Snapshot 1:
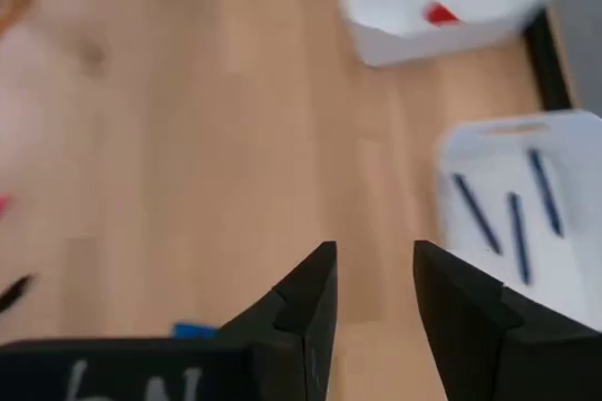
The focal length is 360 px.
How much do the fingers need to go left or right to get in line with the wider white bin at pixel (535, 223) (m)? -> Right: 0.17 m
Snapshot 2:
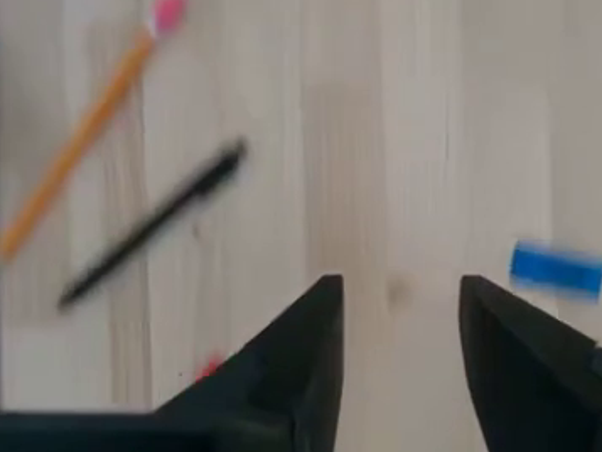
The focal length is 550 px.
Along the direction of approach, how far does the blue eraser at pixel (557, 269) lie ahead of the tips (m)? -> 0.18 m
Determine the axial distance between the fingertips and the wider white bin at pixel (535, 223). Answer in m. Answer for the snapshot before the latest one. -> 0.22 m
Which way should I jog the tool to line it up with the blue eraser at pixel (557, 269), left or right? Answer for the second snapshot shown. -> Right
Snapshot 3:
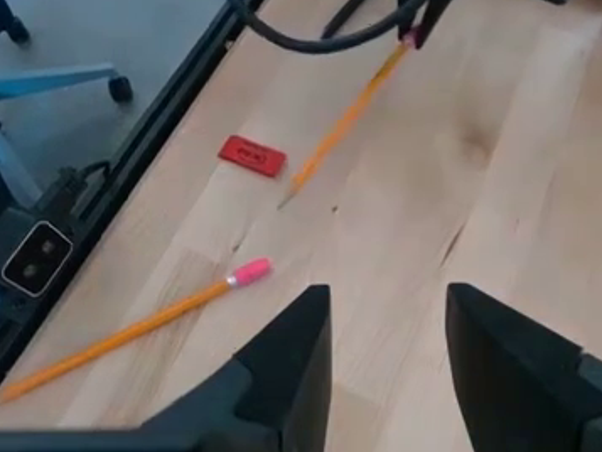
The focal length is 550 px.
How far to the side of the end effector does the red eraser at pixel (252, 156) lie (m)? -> Left: 0.08 m
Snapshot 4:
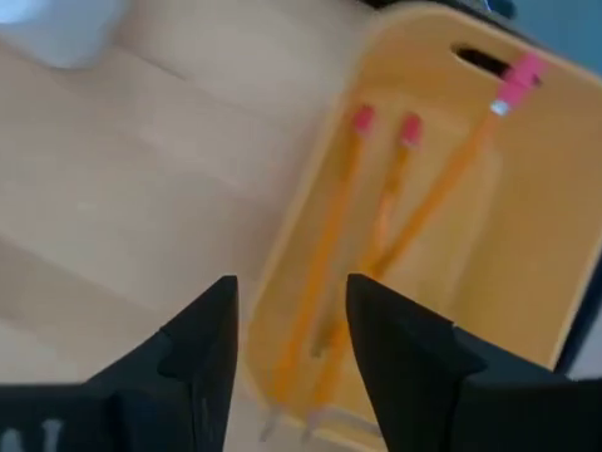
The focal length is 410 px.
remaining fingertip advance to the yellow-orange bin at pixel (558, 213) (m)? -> 0.11 m
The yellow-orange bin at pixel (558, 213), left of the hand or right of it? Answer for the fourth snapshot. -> Right
